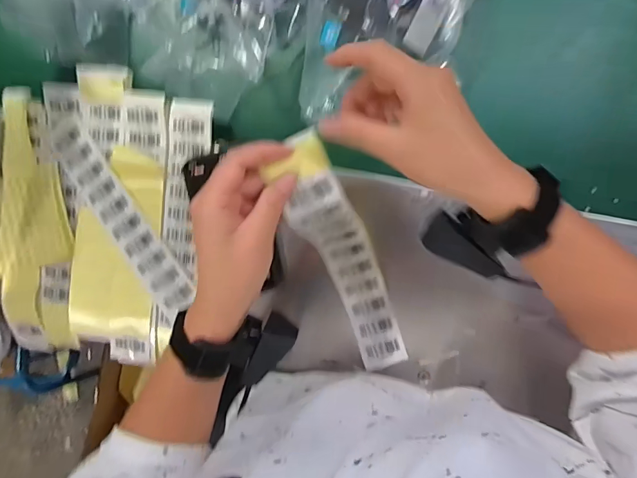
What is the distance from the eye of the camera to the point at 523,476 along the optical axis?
0.255m

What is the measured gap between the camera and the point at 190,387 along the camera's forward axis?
355 millimetres

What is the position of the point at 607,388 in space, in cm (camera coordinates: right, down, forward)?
(22.2, 11.5, 30.9)

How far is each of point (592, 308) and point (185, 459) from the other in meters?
0.350

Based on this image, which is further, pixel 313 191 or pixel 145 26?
pixel 145 26

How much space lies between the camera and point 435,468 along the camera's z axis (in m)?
0.267

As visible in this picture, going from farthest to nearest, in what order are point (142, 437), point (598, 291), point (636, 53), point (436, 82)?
point (636, 53) → point (142, 437) → point (598, 291) → point (436, 82)

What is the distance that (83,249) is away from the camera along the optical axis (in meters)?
0.498

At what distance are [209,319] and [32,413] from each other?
55.57 inches

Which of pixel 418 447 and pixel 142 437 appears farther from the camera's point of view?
pixel 142 437

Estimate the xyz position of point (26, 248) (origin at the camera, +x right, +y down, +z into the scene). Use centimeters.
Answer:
(-36.1, 1.2, 52.5)

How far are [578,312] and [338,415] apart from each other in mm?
213

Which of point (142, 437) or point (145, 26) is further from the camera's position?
point (145, 26)

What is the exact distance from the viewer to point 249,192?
0.324 meters

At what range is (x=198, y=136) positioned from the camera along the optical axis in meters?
0.480

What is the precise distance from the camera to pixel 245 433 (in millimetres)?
364

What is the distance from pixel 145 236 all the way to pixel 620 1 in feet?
1.952

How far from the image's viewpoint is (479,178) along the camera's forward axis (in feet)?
0.922

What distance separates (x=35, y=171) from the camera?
0.518 meters

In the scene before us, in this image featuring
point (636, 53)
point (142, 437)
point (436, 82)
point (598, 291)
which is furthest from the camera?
point (636, 53)

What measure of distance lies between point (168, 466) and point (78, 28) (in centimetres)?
44.4

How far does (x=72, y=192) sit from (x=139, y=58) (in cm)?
17.9

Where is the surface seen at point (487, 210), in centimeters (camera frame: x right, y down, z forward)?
(11.8, -2.0, 28.5)
